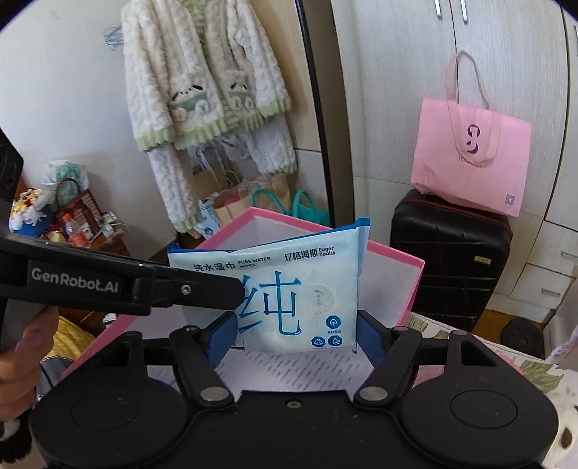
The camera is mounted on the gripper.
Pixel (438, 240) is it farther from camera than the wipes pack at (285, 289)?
yes
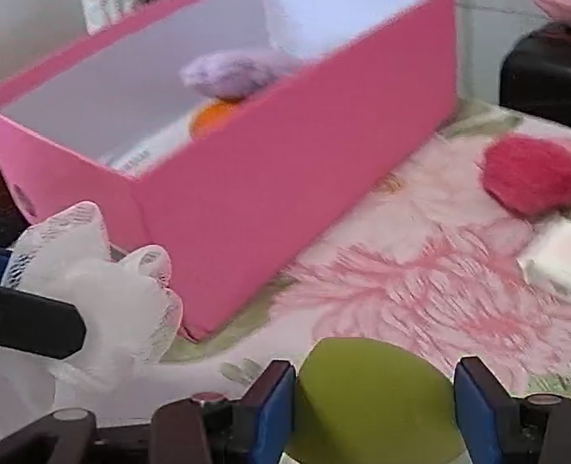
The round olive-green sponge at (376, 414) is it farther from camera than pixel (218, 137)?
no
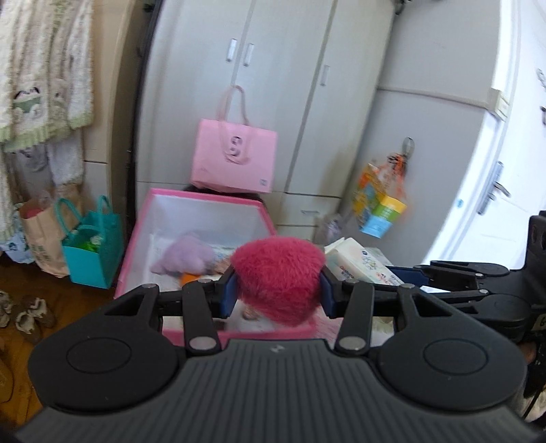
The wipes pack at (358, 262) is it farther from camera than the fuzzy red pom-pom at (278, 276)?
yes
